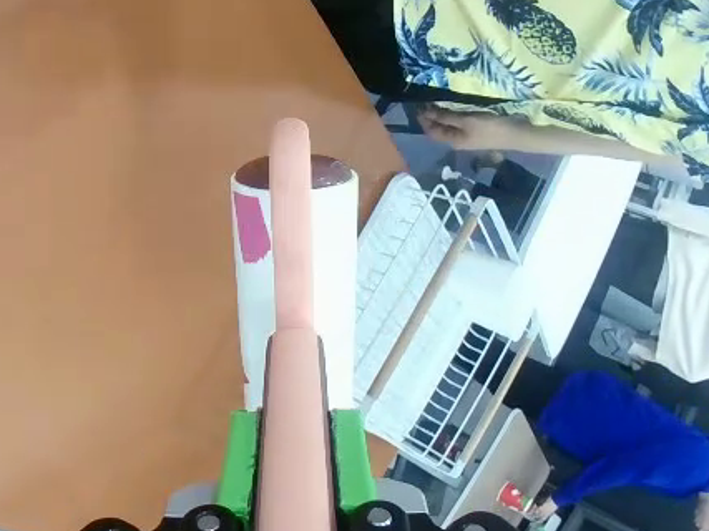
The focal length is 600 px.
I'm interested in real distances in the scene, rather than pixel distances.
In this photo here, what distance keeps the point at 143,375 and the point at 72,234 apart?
16.9 cm

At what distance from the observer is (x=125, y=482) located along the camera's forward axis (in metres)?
0.568

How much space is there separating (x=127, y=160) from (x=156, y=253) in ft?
0.304

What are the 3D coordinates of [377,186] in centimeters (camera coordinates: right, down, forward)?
(3.0, -9.8, 74.4)

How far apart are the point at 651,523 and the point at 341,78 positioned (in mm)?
4356

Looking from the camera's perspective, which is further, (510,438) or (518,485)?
(518,485)

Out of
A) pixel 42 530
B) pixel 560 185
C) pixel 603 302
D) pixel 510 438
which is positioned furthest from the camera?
pixel 603 302

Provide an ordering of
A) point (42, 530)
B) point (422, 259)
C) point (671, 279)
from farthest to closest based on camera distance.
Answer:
point (671, 279) > point (422, 259) > point (42, 530)

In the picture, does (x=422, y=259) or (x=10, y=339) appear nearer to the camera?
(x=10, y=339)

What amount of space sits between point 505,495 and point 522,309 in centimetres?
145.6

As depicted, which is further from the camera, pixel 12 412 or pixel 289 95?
pixel 289 95

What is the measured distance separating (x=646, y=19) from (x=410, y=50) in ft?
0.875

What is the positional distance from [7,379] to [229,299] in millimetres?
242

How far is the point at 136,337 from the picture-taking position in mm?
525

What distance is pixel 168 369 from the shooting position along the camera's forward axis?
0.568 m

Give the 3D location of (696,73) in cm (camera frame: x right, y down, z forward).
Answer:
(31.6, -17.5, 47.3)

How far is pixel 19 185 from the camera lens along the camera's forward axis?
15.43 inches

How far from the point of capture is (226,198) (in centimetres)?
56.0

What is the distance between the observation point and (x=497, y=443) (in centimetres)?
181.3

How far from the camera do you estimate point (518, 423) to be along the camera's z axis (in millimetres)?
1907

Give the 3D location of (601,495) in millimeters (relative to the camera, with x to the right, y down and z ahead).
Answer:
(1890, 1686, 4042)

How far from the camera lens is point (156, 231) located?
19.94 inches

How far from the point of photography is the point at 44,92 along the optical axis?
1.258 feet
